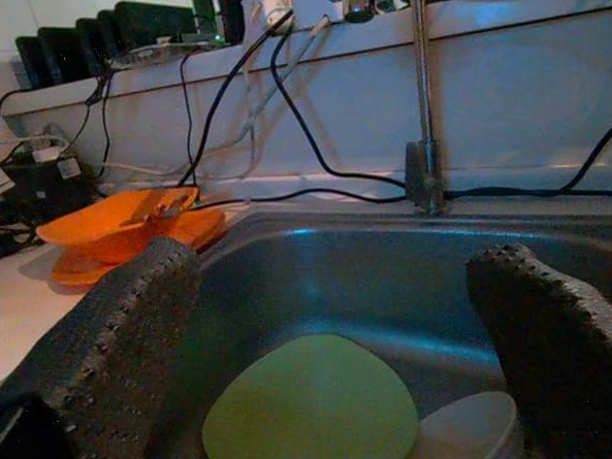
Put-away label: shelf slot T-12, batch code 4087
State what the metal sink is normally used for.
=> Washing dishes
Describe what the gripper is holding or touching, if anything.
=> The gripper's fingers are open and don't appear to be holding anything.
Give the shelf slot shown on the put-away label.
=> The shelf slot on the label is T-12.
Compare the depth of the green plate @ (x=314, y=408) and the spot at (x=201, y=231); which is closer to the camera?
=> The green plate @ (x=314, y=408).
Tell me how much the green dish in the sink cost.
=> Can't tell from the photo
